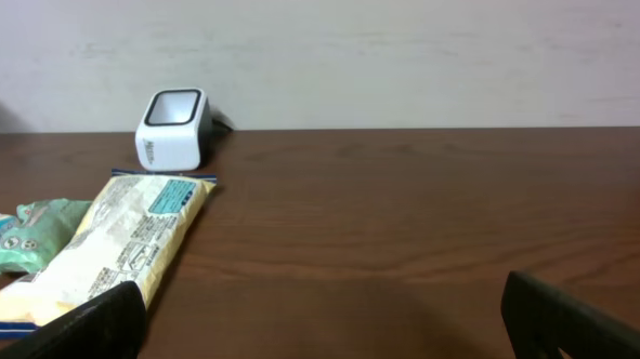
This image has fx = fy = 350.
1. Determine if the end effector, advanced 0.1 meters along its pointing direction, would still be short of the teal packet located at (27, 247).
yes
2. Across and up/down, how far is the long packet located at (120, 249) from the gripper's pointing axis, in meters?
To center the long packet located at (120, 249) on the tool axis, the gripper moves 0.180 meters to the left and 0.117 meters down.
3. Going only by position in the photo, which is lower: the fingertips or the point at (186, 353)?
In the photo, the point at (186, 353) appears lower than the fingertips.
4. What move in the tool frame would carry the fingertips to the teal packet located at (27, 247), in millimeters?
In the end effector's frame, the offset from the fingertips to the teal packet located at (27, 247) is 270 millimeters to the left, 118 millimeters down and 196 millimeters forward.
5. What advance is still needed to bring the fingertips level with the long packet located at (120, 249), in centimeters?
19.2 centimeters ahead.
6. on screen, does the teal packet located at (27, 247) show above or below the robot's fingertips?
In the picture, the teal packet located at (27, 247) is above the robot's fingertips.
